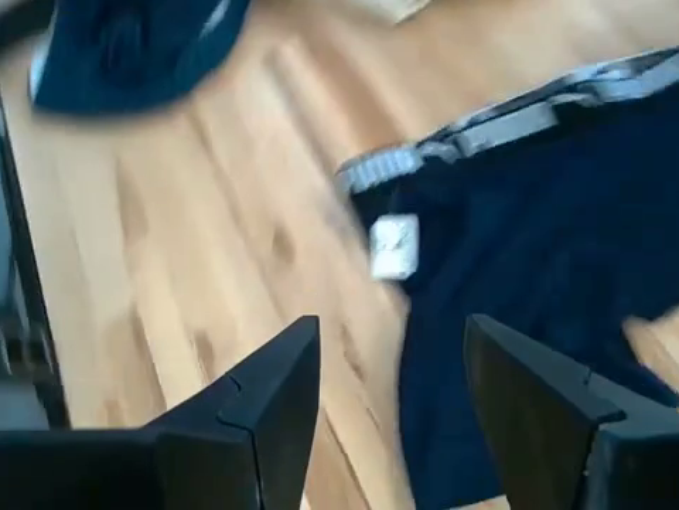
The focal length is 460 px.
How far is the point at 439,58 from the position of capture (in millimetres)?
458

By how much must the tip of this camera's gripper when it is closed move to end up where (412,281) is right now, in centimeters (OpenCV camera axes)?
(4.9, 0.4, 28.3)

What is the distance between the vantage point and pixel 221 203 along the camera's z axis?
465 mm

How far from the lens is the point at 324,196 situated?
0.440 metres

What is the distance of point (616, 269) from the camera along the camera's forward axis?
0.356 metres

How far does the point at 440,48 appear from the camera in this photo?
1.515 ft

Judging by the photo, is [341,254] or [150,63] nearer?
[341,254]

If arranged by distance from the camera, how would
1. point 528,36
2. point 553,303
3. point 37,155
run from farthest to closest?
point 37,155
point 528,36
point 553,303

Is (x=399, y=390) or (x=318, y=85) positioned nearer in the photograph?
(x=399, y=390)

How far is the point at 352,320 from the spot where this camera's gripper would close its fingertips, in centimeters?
28.9

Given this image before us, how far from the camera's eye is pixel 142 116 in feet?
1.729

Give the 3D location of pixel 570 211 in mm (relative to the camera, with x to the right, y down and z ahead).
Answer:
(194, -36, 377)

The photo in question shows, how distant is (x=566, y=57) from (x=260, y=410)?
1.557 ft

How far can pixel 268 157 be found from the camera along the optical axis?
469 mm

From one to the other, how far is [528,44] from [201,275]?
15.27 inches

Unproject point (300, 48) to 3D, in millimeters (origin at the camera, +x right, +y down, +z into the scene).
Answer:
(-42, -226, 504)

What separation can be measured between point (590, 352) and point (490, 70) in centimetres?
27.6

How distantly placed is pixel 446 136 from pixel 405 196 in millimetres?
73

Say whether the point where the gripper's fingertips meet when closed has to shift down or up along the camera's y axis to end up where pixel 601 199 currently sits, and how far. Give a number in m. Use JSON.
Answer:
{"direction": "up", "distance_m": 0.066}

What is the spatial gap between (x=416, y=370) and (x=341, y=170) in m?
0.198

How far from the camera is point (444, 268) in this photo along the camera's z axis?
0.388m

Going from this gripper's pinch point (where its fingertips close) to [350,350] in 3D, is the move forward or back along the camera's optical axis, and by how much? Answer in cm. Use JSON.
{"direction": "forward", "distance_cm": 27.9}

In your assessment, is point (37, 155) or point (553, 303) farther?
point (37, 155)

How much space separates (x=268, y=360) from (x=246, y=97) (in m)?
0.470

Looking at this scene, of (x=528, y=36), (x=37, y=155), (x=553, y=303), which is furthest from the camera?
(x=37, y=155)

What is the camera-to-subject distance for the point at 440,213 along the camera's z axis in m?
0.403

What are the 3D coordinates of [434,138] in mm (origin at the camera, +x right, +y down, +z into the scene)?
(90, -109, 428)
